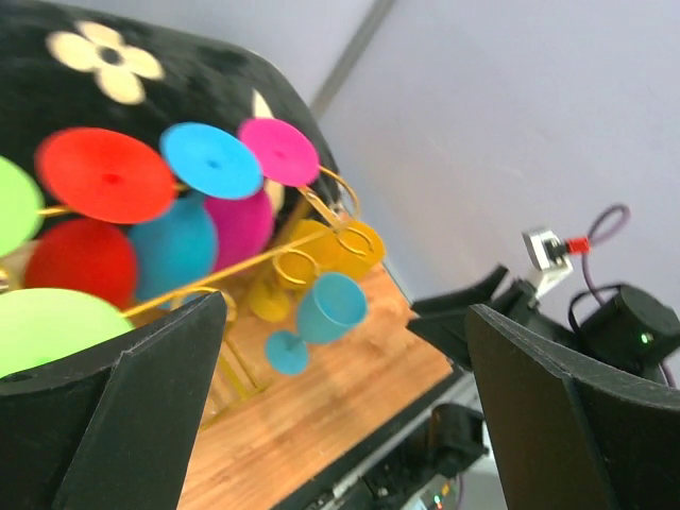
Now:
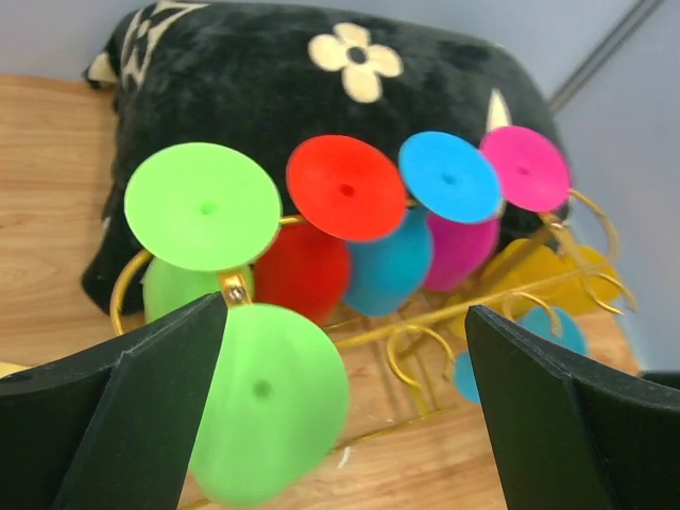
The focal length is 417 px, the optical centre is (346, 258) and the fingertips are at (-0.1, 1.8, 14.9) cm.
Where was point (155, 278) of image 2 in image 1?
out of view
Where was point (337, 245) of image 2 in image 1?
[113, 238]
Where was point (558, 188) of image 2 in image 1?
[309, 166]
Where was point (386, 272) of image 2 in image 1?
[173, 257]
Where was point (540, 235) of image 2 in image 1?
[303, 206]
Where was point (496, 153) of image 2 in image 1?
[254, 140]
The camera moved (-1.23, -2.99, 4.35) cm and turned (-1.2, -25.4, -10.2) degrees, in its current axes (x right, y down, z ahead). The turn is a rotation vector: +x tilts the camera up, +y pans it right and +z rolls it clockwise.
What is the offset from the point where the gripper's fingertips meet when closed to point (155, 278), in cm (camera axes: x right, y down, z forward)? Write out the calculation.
Match in image 1: out of view, so can't triangulate
Depth by eye ≈ 27.9 cm
Right of the camera = (x − centre x) × depth ÷ focal length = (155 − 346) × 27.9 ÷ 417 = -12.8 cm
Down from the camera = (y − centre y) × depth ÷ focal length = (278 − 258) × 27.9 ÷ 417 = 1.3 cm
Offset = (right, down, depth) − fingertips = (-12.8, 1.3, 27.9) − (-0.1, 1.8, 14.9) = (-12.7, -0.5, 13.0) cm
Is that point where the fingertips would close? no
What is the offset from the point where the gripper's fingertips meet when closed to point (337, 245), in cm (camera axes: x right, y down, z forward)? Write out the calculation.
Match in image 1: (113, 238)
Lens distortion: small
Corrected for the turn = (113, 238) rotated by (1.2, 25.4, 10.2) degrees = (324, 211)
Shift in y = 211 − 245 = -34 px
Pixels from centre = 211 − 258 = -47 px
Depth = (focal length × move down − pixels from centre × move ahead) ÷ shift = (417 × (-2.99) − (-47) × 4.35) ÷ (-34) = (-1246.83 − (-204.45)) ÷ (-34) = -1042.38 ÷ (-34) = 30.7 cm
Right of the camera = (x − centre x) × depth ÷ focal length = (337 − 346) × 30.7 ÷ 417 = -0.7 cm
Down from the camera = (y − centre y) × depth ÷ focal length = (245 − 258) × 30.7 ÷ 417 = -1.0 cm
Offset = (right, down, depth) − fingertips = (-0.7, -1.0, 30.7) − (-0.1, 1.8, 14.9) = (-0.6, -2.8, 15.8) cm
Is that point where the fingertips would close? no
